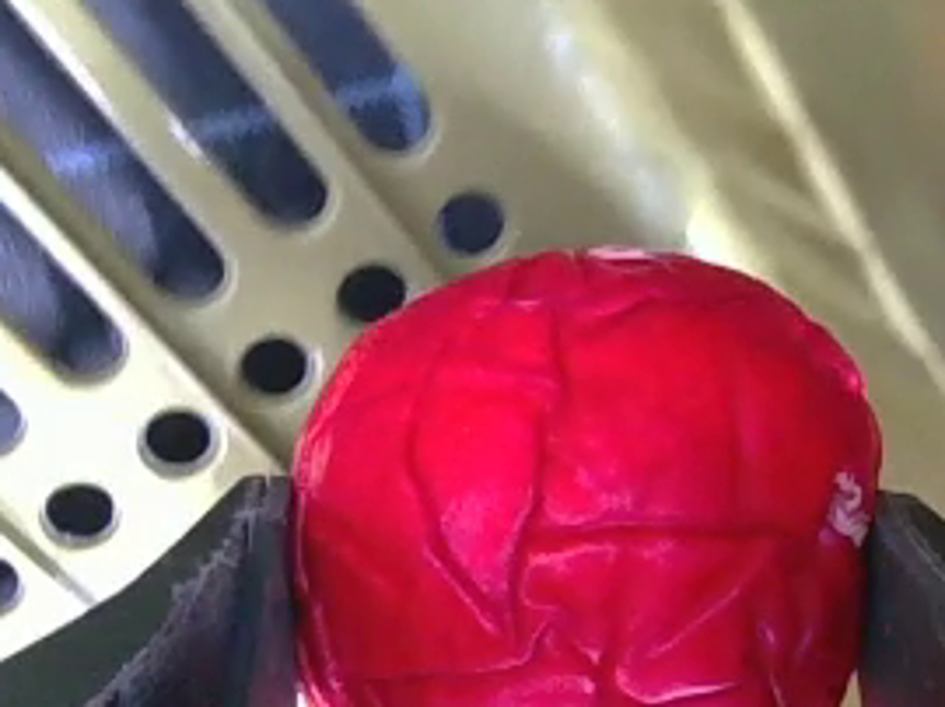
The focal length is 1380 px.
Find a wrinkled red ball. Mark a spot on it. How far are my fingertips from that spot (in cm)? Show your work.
Where the fingertips would meet: at (588, 519), depth: about 14.9 cm
Wrinkled red ball: at (582, 561), depth: about 12.2 cm
Ahead = object depth - fingertip depth = 12.2 - 14.9 = -2.7 cm
Right of the fingertips: about 0.0 cm
Down from the fingertips: about 0.0 cm
Total distance = sqrt(ahead^2 + right^2 + down^2) = sqrt((-2.7)^2 + 0.0^2 + 0.0^2) = 2.7 cm
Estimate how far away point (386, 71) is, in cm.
16.7
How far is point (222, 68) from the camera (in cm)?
16.3
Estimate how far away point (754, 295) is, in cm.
14.0
